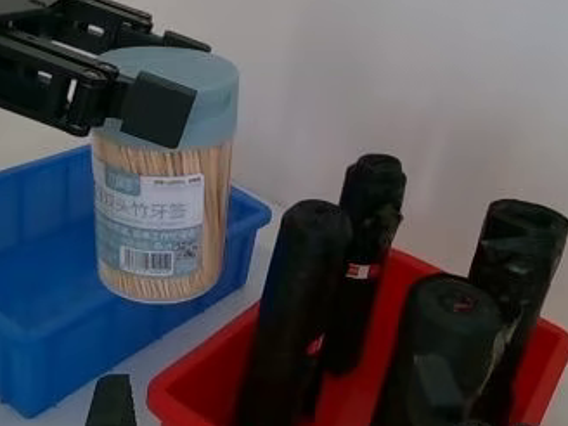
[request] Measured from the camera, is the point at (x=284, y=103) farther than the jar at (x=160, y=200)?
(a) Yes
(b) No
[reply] a
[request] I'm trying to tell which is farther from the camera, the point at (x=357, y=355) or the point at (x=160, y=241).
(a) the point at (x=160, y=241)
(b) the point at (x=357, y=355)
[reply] b
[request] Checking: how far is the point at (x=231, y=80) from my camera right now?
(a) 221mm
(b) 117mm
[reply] a
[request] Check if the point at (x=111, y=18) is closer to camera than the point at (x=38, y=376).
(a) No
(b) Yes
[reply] b
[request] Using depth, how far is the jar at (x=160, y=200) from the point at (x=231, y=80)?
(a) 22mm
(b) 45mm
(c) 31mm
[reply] b
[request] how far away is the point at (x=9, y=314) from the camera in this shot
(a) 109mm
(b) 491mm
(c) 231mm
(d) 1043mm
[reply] b
